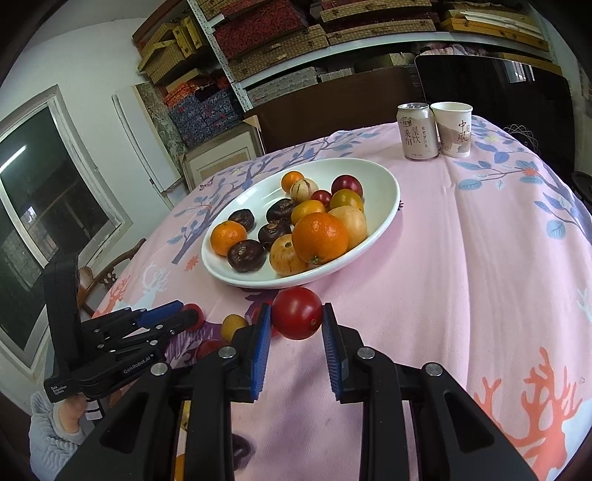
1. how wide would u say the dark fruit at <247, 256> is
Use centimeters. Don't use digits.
four centimetres
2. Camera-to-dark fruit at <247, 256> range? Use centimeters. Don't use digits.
twenty-four centimetres
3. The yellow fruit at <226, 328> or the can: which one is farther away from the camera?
the can
